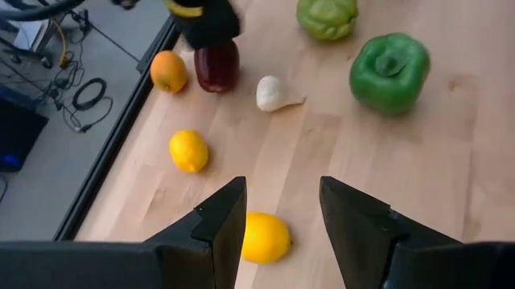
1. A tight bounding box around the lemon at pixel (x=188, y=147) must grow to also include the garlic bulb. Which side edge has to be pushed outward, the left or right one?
right
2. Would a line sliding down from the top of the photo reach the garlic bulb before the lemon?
yes
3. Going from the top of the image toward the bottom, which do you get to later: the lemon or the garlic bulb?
the lemon
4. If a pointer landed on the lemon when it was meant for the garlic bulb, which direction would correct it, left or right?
right
